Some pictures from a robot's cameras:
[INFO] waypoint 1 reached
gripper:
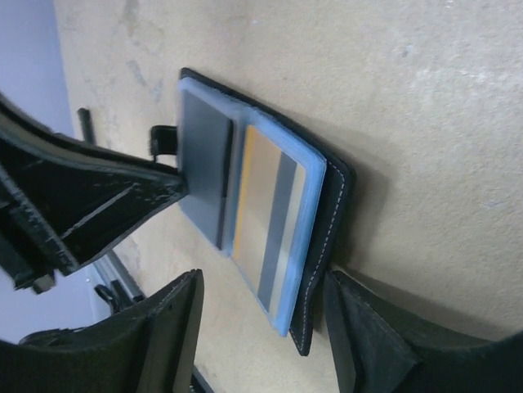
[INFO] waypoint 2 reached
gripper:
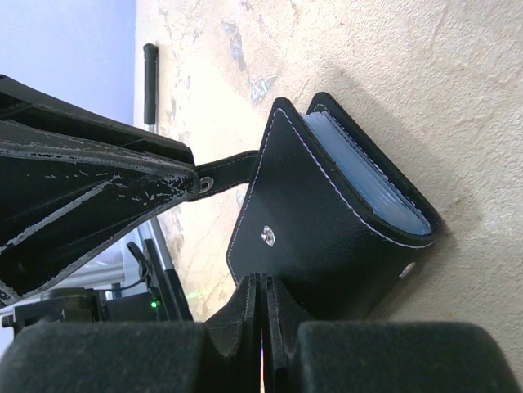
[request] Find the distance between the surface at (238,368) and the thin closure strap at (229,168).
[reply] Roughly 12.2cm.
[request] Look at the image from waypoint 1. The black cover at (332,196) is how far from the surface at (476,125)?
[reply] Roughly 5.5cm.
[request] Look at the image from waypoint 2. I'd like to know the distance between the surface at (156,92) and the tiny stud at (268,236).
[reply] Roughly 29.0cm.
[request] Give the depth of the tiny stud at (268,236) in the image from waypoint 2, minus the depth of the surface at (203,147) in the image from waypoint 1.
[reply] -6.0cm.
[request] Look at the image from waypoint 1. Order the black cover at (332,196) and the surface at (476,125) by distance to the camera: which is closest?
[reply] The surface at (476,125).
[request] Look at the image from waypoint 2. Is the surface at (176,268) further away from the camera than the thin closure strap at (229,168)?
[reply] Yes.
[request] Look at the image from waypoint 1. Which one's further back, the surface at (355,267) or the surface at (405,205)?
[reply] The surface at (355,267).
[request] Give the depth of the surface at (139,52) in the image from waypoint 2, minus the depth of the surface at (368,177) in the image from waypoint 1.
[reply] 30.1cm.
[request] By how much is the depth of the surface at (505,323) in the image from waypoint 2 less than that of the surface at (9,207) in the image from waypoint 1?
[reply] 8.1cm.
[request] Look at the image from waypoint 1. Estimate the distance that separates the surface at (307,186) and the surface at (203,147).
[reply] Roughly 8.9cm.
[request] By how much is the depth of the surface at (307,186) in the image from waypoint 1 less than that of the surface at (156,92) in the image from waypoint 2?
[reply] 24.0cm.
